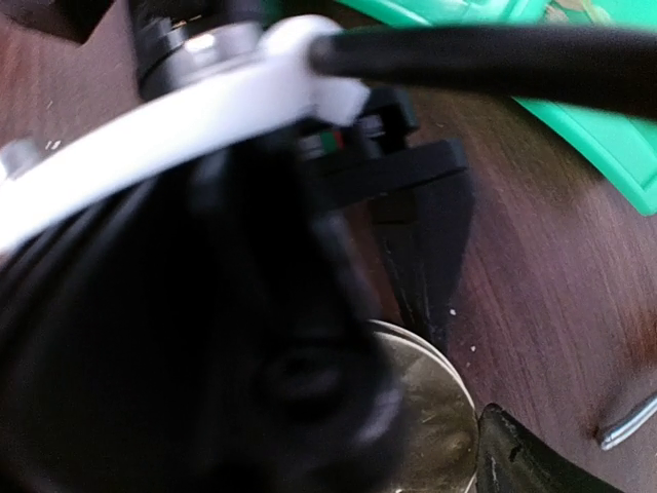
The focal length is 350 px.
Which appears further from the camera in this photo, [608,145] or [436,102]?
[436,102]

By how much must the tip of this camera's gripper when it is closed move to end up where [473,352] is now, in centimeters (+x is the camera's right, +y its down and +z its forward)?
(6.5, -0.3, 5.9)

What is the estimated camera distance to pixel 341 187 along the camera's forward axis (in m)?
0.08

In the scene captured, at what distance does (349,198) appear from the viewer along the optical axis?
0.08 m

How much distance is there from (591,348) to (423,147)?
0.539ft

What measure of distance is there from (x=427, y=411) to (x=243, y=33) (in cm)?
11.9

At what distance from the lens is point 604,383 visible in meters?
0.15

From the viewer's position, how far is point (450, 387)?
0.283 feet

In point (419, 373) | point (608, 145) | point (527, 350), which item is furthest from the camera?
point (527, 350)

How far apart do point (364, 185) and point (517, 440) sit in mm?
73

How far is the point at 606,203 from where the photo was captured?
0.16 meters

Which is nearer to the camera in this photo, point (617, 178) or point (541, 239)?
point (617, 178)

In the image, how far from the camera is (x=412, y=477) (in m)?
0.09

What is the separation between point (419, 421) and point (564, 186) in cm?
15.0

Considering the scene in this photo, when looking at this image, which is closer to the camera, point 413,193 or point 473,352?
point 413,193

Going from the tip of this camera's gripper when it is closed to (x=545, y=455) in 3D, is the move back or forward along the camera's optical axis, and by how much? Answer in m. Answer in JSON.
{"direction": "back", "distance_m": 0.033}

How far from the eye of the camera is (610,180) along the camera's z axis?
0.432ft

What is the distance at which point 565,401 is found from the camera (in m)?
0.15

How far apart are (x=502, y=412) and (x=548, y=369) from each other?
97 millimetres

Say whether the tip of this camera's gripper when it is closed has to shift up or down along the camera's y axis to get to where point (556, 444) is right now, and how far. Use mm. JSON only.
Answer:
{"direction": "down", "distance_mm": 60}

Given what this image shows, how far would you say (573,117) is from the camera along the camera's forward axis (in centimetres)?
12.1

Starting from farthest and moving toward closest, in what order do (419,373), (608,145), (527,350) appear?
(527,350) > (608,145) > (419,373)

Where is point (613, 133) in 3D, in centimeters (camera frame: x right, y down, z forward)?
(12.9, -5.1, 11.9)

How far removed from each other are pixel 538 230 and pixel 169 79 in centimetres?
17.3

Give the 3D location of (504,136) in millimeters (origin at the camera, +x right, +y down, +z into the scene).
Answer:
(89, -56, 161)

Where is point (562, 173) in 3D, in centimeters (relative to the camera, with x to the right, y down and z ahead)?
(12.6, -3.9, 16.1)

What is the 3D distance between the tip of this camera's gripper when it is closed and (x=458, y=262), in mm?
60
